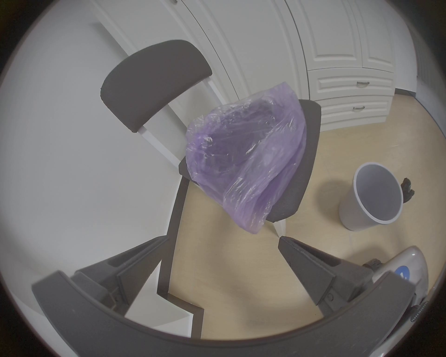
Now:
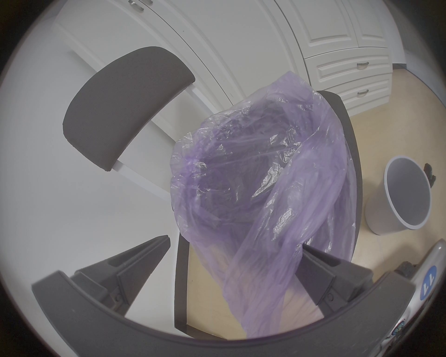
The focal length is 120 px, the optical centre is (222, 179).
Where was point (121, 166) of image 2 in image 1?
[145, 131]
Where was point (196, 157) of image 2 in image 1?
[206, 133]
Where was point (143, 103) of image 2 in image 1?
[171, 86]
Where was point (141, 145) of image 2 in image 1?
[151, 122]
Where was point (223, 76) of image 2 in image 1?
[235, 75]
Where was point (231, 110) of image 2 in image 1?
[235, 104]
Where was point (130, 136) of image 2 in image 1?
[157, 109]
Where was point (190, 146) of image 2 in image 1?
[201, 125]
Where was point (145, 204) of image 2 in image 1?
[147, 175]
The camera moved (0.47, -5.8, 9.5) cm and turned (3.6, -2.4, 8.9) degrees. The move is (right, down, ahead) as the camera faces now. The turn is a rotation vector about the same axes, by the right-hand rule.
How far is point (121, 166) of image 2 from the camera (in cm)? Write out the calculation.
Match in image 1: (145, 131)
Lens distortion: too large to triangulate
Depth by eye: about 23.6 cm
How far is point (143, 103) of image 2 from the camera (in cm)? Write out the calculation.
Match in image 1: (171, 86)
Lens distortion: too large to triangulate
Depth by eye: about 23.1 cm
